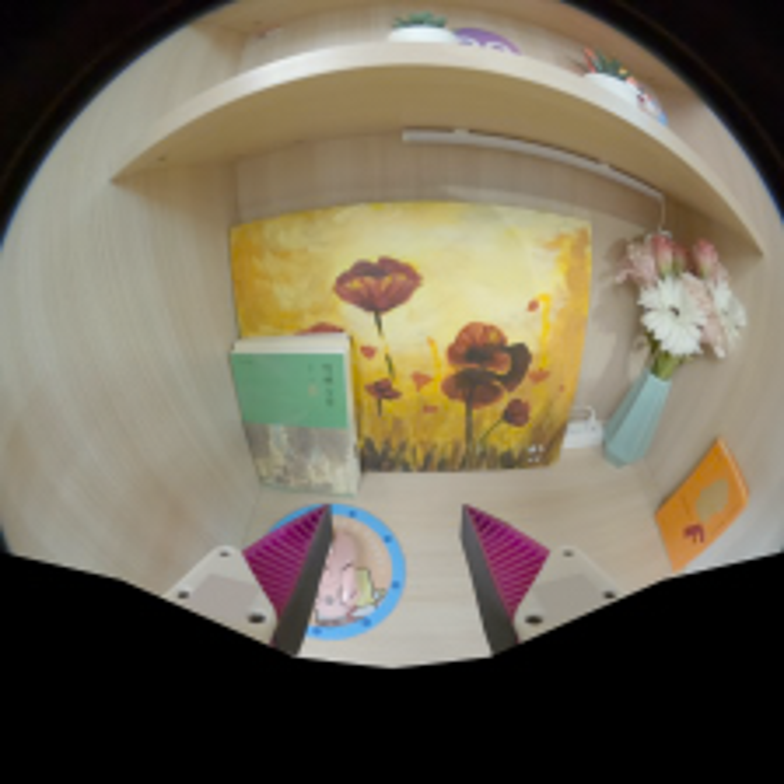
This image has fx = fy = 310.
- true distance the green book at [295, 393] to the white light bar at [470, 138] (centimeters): 39
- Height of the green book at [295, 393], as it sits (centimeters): 23
